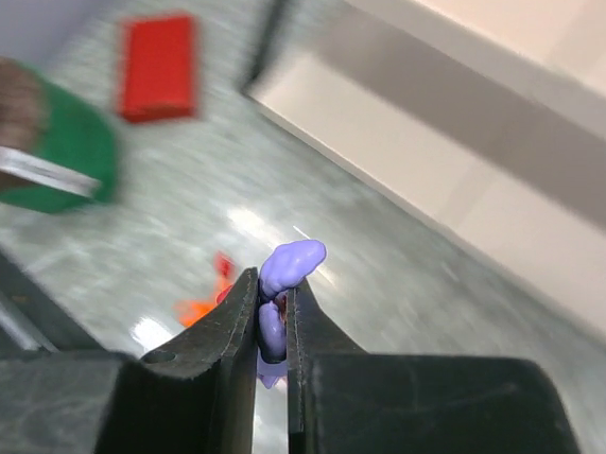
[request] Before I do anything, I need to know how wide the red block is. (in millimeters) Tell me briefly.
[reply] Just about 92 mm.
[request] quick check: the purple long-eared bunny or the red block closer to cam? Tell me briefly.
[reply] The purple long-eared bunny, I think.
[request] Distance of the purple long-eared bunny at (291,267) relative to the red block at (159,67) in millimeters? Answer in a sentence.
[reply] They're about 411 mm apart.
